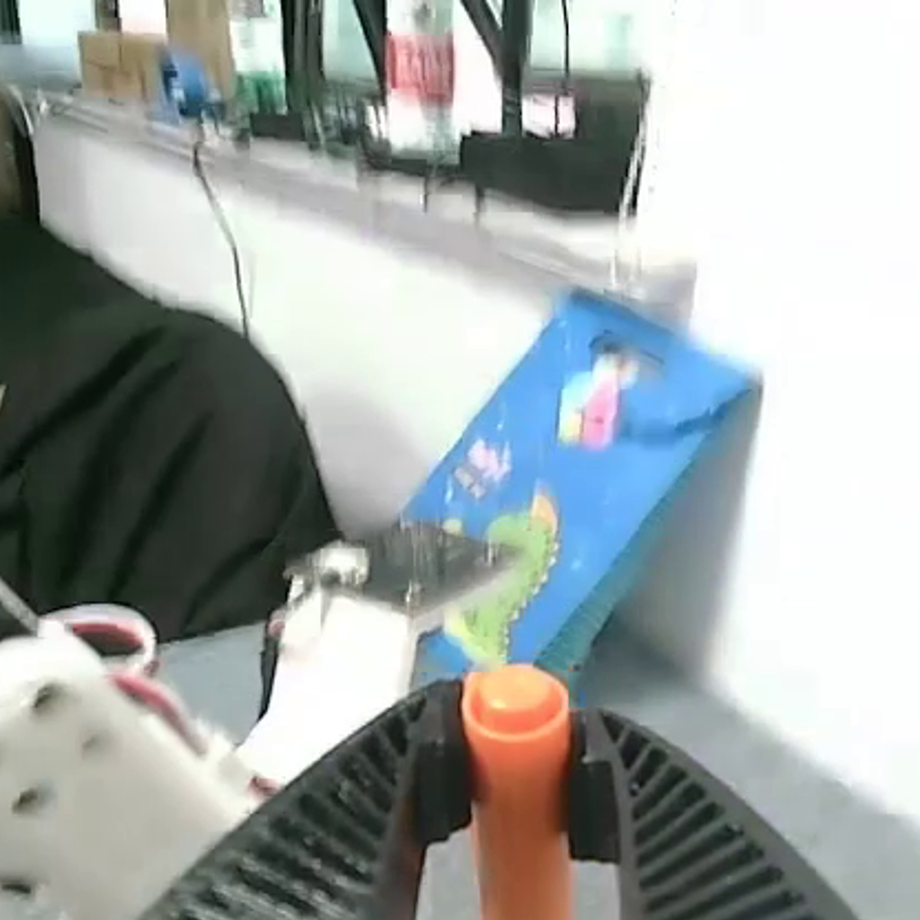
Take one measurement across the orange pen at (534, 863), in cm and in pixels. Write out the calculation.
Physical size ≈ 1.2 cm
Opposite edges: (478, 864), (568, 863)
Size in the image = √((568 − 478)² + (864 − 863)²) = 90 px
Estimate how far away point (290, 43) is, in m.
1.345
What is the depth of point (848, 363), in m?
0.593
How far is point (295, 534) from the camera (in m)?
0.871
